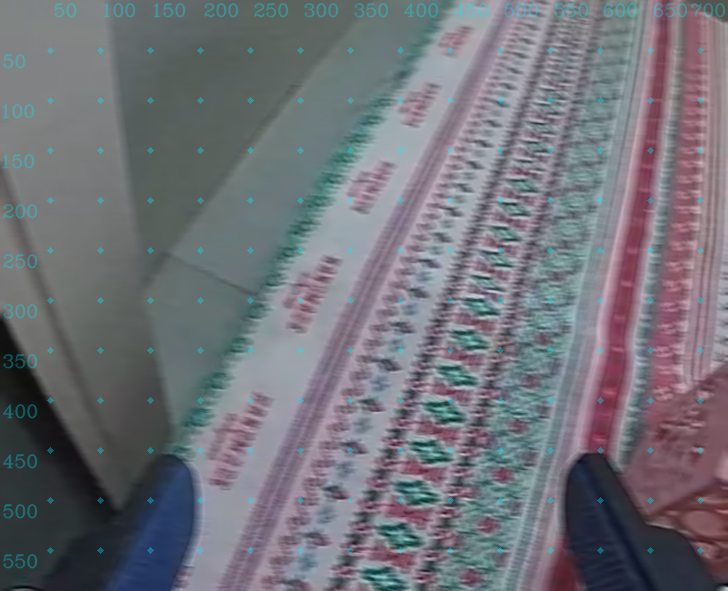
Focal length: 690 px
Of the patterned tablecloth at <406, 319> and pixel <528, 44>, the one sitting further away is pixel <528, 44>.
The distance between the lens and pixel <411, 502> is 25 cm.
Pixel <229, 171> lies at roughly 74 cm from the camera.
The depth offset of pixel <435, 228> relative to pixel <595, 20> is -13 cm.
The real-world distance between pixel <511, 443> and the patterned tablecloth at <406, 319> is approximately 7 cm.
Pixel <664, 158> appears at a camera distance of 40 cm.
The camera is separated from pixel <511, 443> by 27 cm.
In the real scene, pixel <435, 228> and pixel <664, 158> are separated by 18 cm, point to point.
